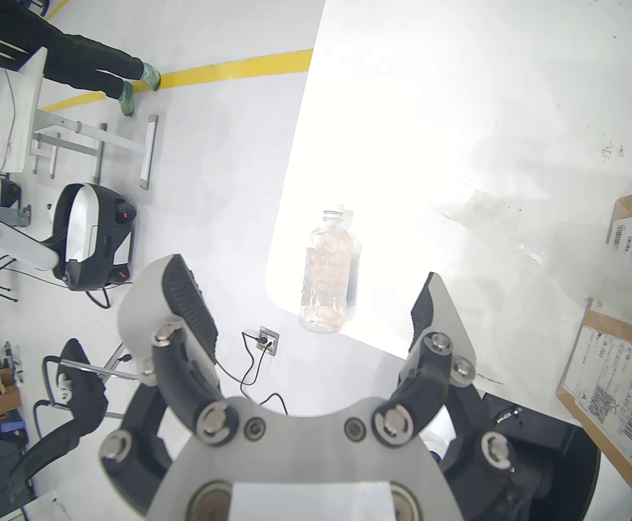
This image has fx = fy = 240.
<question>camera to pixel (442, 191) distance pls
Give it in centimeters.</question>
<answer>30.3 cm</answer>
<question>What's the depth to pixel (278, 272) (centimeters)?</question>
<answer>41.5 cm</answer>
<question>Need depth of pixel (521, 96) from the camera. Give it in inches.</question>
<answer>10.2 in</answer>
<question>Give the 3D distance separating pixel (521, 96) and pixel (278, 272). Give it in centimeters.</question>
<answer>40.9 cm</answer>
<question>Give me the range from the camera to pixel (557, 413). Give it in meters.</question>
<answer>0.250 m</answer>
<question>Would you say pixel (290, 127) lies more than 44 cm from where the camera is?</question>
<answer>Yes</answer>
